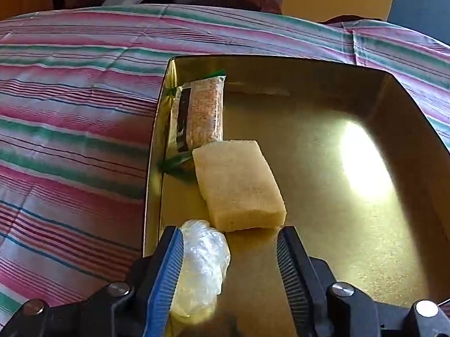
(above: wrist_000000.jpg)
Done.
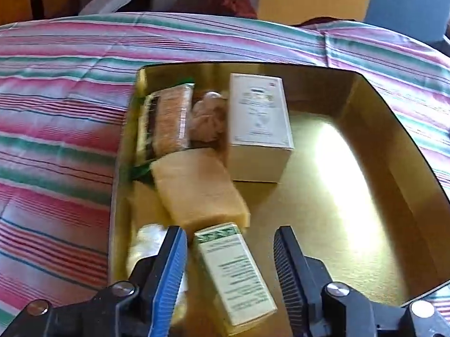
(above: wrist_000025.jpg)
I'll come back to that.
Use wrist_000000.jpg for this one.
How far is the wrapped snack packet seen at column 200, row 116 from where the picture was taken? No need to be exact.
approx. 26 centimeters
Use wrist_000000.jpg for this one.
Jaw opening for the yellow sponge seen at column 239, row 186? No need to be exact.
approx. 6 centimeters
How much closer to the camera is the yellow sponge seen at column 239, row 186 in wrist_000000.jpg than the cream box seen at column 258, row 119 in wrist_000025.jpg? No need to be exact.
4 centimeters
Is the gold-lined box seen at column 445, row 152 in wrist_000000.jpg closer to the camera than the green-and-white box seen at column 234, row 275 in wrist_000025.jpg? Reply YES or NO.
NO
